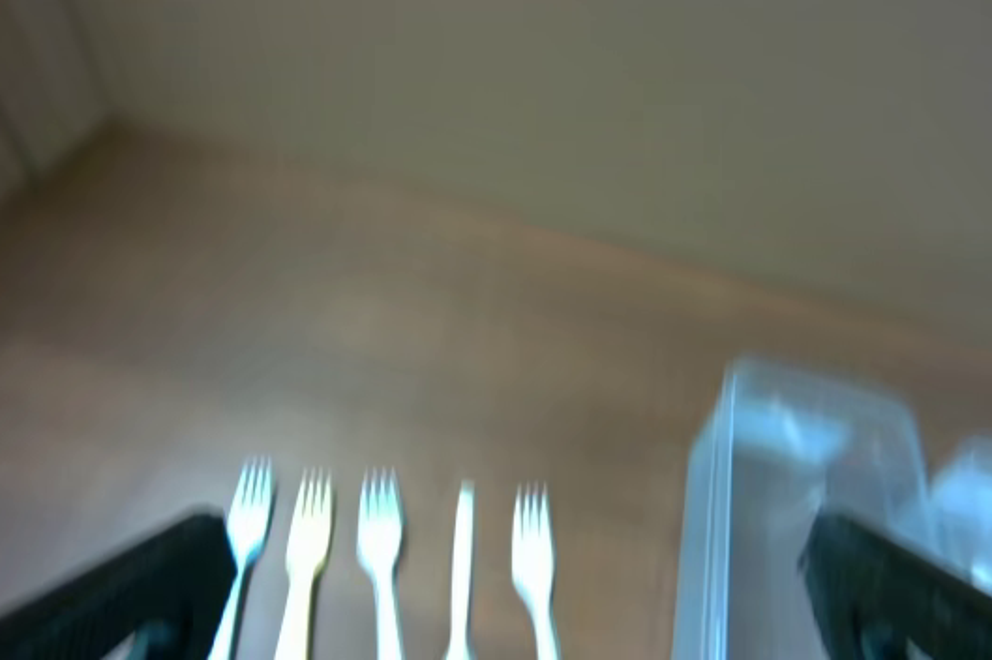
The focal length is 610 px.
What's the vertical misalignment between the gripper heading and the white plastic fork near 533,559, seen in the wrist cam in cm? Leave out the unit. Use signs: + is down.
+25.6
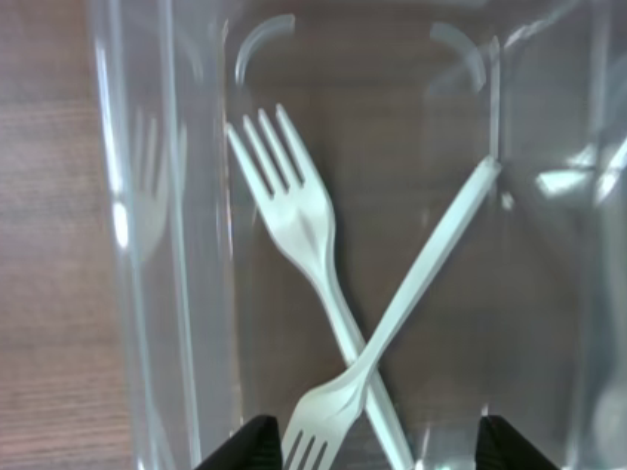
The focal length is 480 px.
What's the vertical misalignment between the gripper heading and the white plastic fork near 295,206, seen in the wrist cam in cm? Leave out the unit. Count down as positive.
-0.8
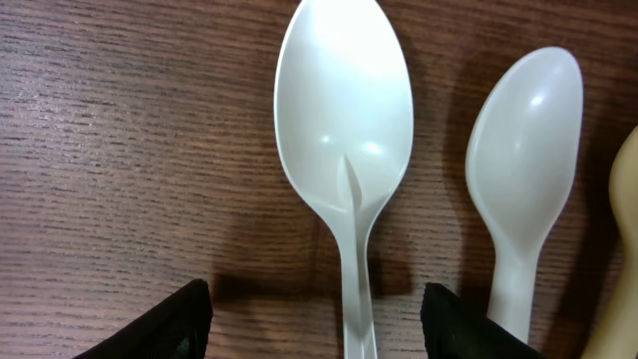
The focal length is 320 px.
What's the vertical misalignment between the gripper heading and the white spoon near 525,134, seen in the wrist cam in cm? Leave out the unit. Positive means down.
-4.4
